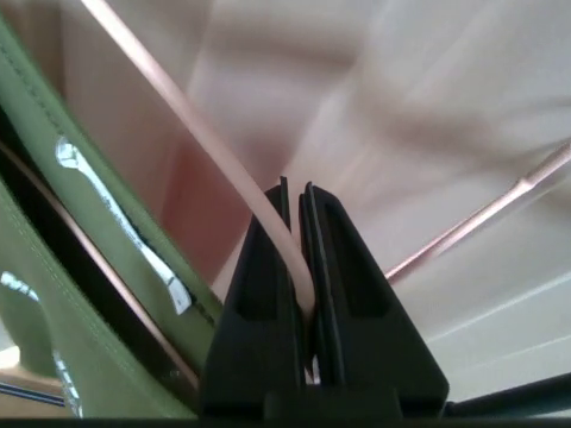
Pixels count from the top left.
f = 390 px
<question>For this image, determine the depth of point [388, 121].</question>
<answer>0.359 m</answer>
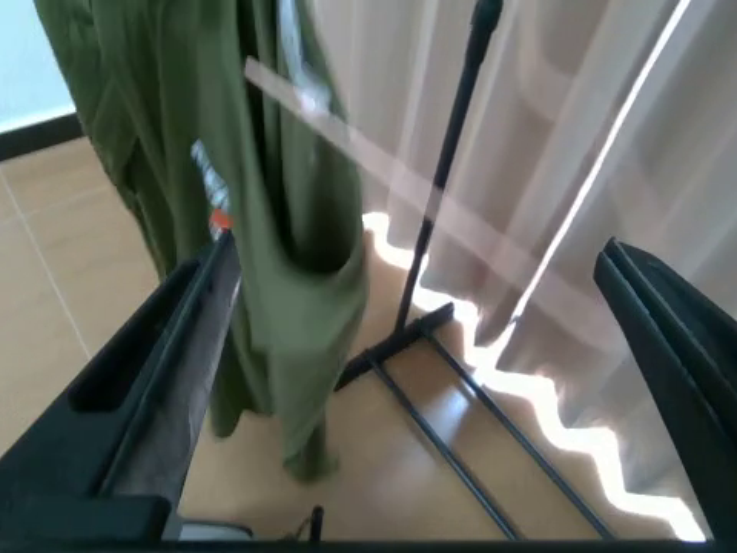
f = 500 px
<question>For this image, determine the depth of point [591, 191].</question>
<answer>0.740 m</answer>
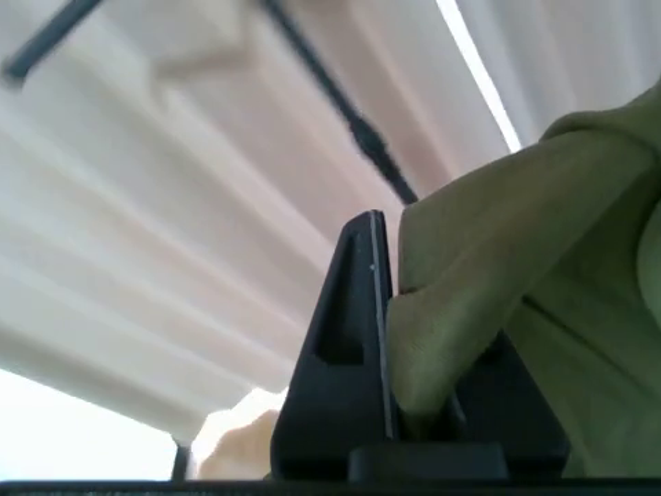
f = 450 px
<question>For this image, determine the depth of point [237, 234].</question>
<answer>0.932 m</answer>
